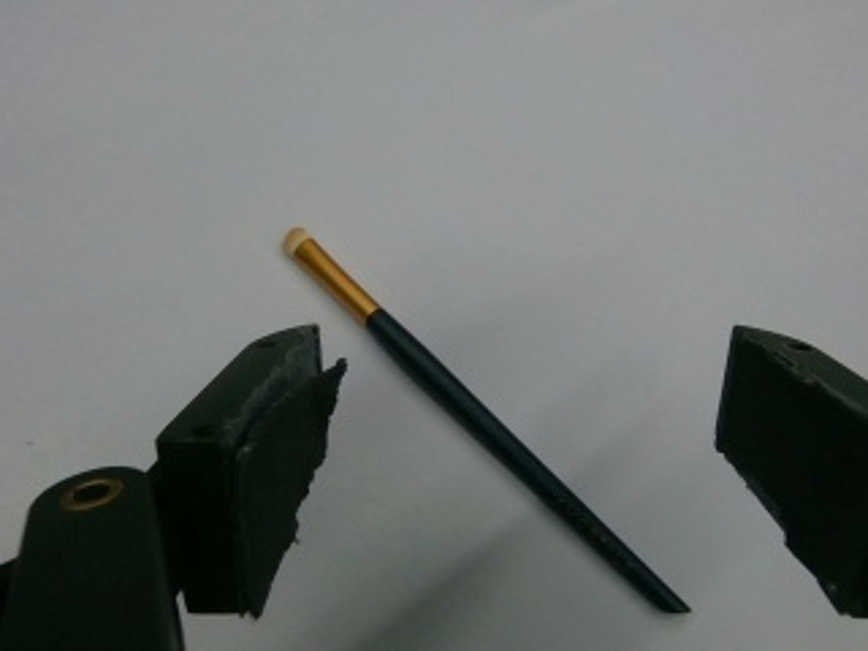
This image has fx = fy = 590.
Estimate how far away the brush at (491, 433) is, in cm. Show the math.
Physical span ~ 15.4 cm
Edge pixels: (289, 234), (671, 611)
Apparent span = sqrt((671 - 289)**2 + (611 - 234)**2) = 537 px
Distance = focal length * physical span / apparent span = 590 * 15.4 / 537 = 16.9 cm
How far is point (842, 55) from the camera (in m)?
0.269
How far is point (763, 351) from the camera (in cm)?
9.1
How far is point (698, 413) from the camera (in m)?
0.168
